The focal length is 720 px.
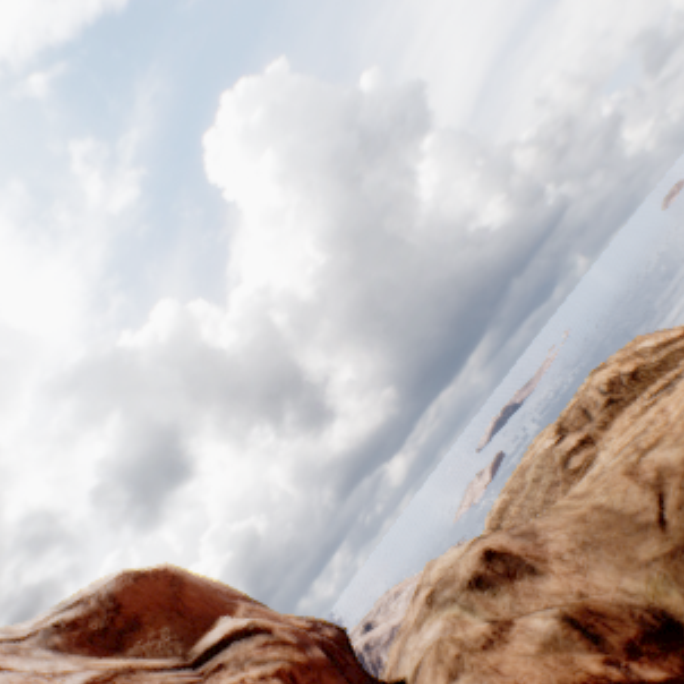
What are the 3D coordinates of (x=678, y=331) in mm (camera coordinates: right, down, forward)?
(5397, -85, 11982)

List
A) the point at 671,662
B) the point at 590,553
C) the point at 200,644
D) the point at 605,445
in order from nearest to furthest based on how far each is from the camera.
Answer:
the point at 671,662 < the point at 200,644 < the point at 590,553 < the point at 605,445

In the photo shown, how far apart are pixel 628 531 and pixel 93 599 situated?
19.7ft

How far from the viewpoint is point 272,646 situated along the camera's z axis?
6.26 metres

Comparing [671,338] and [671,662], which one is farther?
[671,338]

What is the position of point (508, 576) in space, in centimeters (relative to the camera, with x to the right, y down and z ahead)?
(202, 290, 870)

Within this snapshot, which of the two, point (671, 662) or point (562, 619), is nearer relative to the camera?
point (671, 662)

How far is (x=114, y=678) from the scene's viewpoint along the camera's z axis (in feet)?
18.7

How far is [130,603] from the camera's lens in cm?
772

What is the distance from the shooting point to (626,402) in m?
11.6

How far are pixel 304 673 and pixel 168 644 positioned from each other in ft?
6.15

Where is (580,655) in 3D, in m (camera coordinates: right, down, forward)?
(2.17, 2.89, 6.47)

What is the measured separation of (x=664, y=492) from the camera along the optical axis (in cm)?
787

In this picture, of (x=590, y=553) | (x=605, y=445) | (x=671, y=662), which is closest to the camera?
(x=671, y=662)

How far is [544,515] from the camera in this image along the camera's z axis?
964cm

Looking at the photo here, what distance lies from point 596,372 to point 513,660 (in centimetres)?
738

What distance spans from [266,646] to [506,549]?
157 inches

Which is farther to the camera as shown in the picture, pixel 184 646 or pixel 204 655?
pixel 184 646

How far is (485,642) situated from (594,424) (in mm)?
5635

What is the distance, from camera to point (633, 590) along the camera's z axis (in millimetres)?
7364

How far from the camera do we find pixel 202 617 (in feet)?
25.3

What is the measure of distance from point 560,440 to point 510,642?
5.79 metres

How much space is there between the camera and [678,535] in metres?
7.36
